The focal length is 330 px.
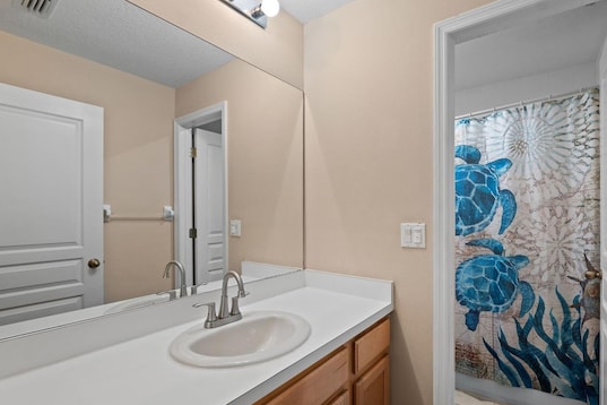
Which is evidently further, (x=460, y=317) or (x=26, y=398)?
(x=460, y=317)

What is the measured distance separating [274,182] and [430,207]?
0.82 metres

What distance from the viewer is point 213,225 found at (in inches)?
59.4

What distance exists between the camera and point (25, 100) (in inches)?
36.9

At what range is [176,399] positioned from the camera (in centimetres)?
76

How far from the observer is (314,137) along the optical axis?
1808 mm

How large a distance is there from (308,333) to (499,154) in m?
1.90

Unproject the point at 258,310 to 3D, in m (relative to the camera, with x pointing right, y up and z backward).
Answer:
(-0.19, -0.46, -1.41)

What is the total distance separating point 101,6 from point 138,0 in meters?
0.14

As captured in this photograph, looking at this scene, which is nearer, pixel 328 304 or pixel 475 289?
pixel 328 304

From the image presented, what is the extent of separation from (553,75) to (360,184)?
5.29 ft

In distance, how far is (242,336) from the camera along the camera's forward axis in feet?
4.16

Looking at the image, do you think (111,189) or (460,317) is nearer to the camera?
(111,189)

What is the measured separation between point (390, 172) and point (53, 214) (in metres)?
1.27

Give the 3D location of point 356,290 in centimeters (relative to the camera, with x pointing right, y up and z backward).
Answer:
(27, -43, -161)

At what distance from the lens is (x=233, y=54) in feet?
5.01

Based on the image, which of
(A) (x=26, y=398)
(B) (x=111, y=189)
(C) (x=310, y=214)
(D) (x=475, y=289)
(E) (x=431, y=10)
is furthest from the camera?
(D) (x=475, y=289)

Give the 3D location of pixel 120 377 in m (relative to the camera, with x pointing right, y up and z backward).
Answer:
(-0.47, -0.45, -0.87)

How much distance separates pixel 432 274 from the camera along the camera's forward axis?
1401mm

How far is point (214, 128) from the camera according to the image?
1490 mm

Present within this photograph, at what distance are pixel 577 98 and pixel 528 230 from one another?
0.86 m

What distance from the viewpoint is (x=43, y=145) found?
963 millimetres

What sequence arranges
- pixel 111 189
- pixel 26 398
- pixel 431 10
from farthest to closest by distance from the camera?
1. pixel 431 10
2. pixel 111 189
3. pixel 26 398
